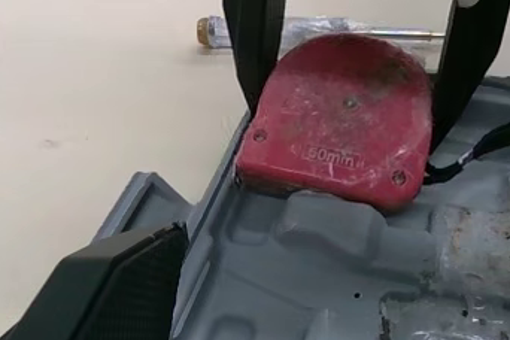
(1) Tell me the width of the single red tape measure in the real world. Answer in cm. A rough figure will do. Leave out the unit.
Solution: 6
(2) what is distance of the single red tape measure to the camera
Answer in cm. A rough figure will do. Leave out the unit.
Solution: 19
